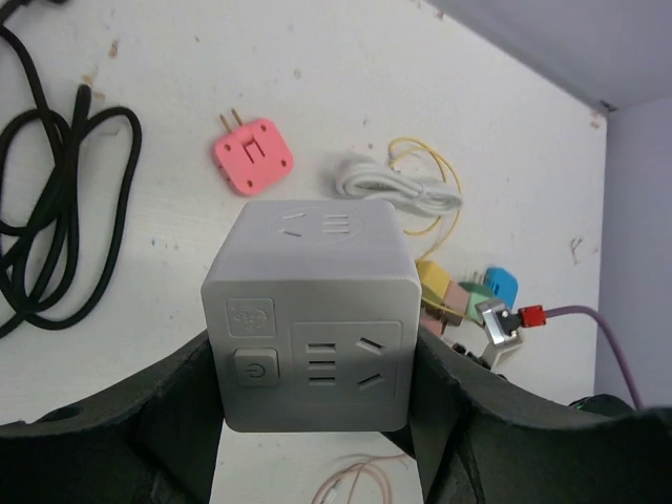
Q1. To make the yellow plug as far from the camera as the white power block at (311, 289), which way would the yellow plug need to move, away from the camera or toward the camera?
A1. toward the camera

Q2. If the white power block at (311, 289) stays put and the yellow plug is nudged so they separate, which way is the yellow plug nudged, right or left, as the camera sees it?
A2. right

Q3. To check whether a tray fits between them, you run a ruler from the white power block at (311, 289) toward the yellow plug. Which way in the picture does it point, right or left?
A3. right

